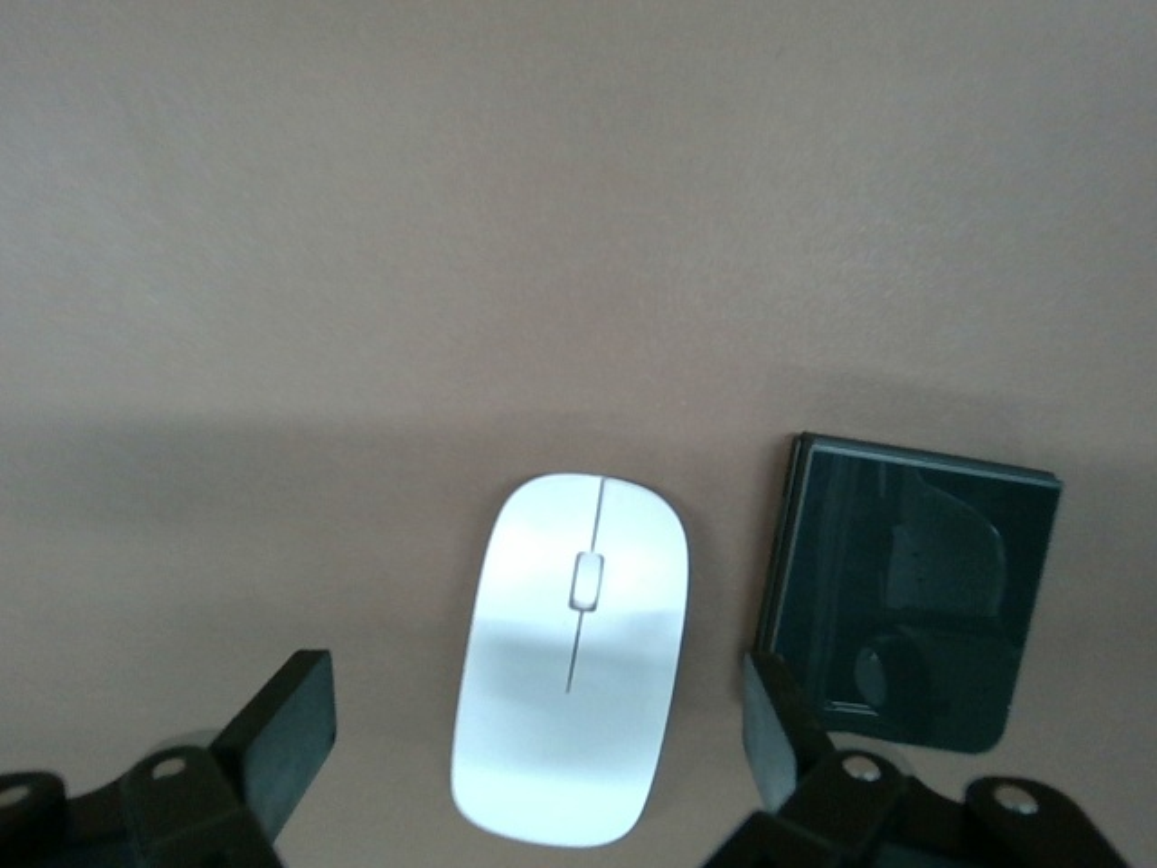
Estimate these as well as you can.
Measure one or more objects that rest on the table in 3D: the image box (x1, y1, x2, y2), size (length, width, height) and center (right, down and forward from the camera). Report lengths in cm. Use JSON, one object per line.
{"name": "white computer mouse", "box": [452, 474, 689, 846], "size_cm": [10.1, 5.4, 2.4], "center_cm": [-0.2, 6.2, 19.3]}

